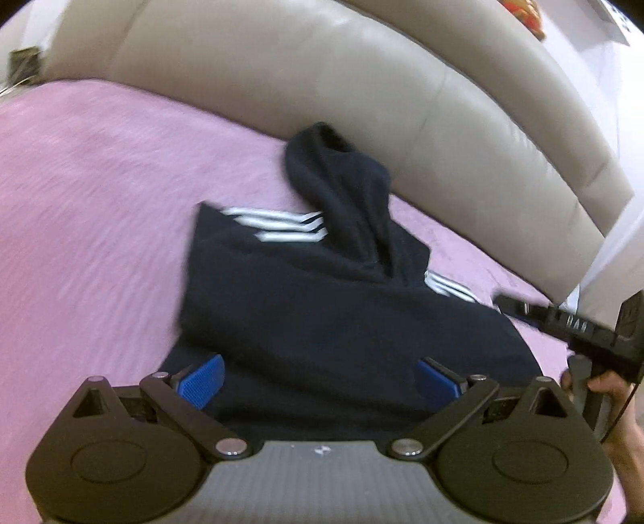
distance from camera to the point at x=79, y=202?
The point at x=79, y=202 sits about 8.3 in away.
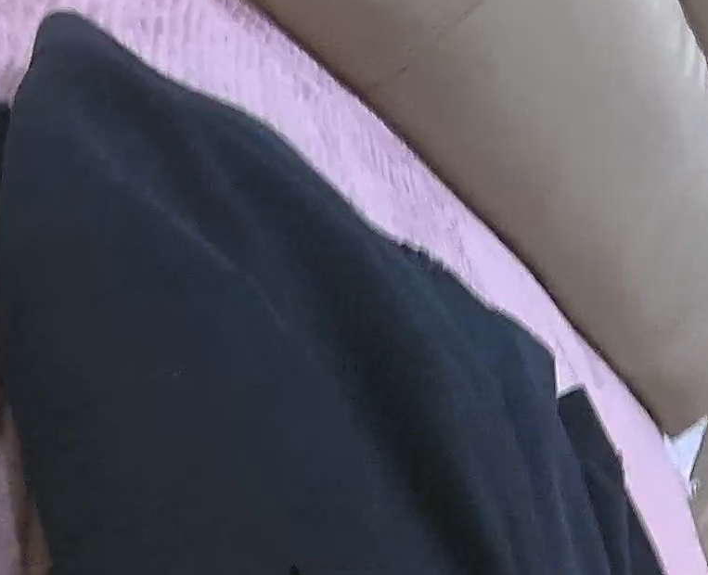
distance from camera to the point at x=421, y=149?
The point at x=421, y=149 sits about 25.7 in away.
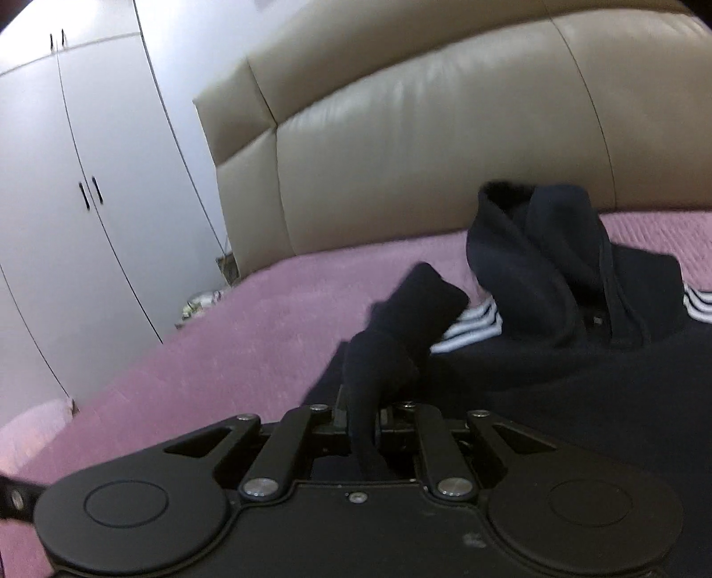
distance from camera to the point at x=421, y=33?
The point at x=421, y=33 sits about 16.6 in away.
